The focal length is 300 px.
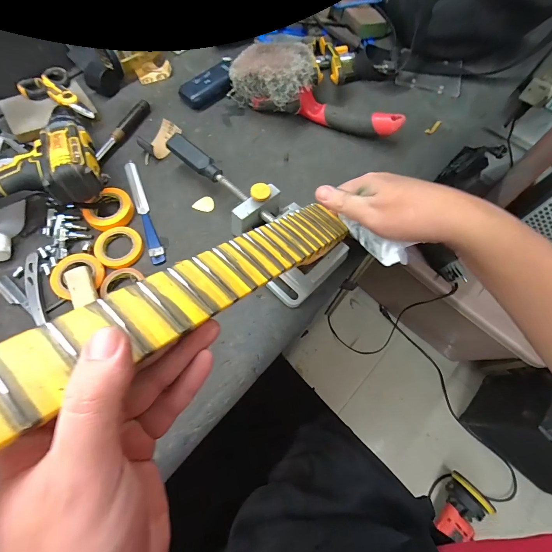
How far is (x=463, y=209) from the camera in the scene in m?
0.27

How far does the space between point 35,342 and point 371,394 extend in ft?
3.61

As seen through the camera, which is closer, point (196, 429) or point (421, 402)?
point (196, 429)

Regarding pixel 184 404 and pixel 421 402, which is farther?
pixel 421 402

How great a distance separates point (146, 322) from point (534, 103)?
986mm

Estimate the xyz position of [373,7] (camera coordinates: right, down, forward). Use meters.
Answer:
(0.188, -0.520, 0.582)

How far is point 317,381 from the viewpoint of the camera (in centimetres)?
107.6

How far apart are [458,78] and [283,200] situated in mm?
429

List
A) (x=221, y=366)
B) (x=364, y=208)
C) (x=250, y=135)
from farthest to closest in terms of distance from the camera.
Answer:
(x=250, y=135)
(x=221, y=366)
(x=364, y=208)

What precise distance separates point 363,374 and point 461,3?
3.293 ft

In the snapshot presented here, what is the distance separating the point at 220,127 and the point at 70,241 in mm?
280

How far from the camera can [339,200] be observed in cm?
31.7

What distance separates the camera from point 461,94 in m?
0.53

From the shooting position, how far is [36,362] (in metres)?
0.14

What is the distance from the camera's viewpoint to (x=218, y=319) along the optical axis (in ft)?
1.18

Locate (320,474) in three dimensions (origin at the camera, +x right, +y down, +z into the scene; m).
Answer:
(0.062, 0.276, 0.416)

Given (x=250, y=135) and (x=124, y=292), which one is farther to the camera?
(x=250, y=135)

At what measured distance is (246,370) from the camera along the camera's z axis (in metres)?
0.34

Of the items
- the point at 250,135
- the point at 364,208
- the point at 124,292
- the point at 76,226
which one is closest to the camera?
the point at 124,292

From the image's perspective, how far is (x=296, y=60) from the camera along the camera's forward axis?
1.399 ft

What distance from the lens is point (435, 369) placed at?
3.532 feet

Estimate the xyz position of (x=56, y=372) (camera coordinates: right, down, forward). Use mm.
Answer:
(-106, 46, 144)

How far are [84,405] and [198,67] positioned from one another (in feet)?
2.00
